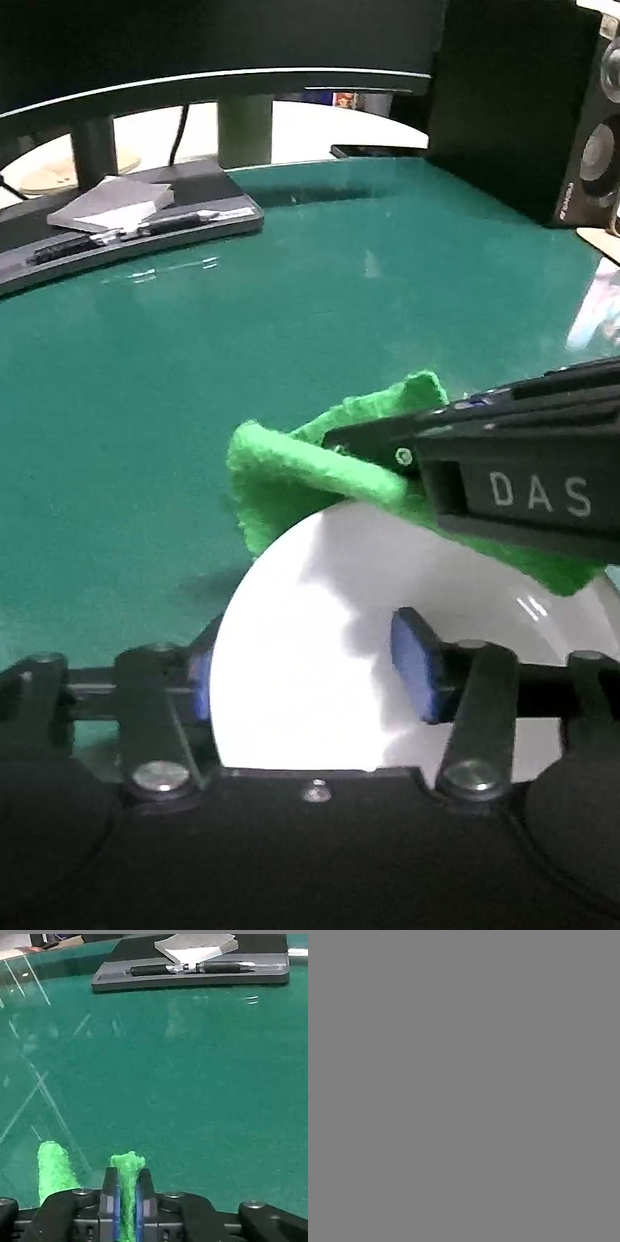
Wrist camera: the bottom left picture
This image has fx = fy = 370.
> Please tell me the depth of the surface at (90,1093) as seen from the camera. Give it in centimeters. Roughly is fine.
30cm
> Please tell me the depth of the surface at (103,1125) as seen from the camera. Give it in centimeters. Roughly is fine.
27cm
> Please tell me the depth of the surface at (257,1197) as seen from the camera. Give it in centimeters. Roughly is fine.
20cm
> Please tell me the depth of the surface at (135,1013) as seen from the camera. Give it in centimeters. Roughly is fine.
37cm
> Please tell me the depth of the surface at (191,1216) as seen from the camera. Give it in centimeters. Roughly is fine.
9cm
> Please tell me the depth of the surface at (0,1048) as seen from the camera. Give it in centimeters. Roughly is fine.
39cm
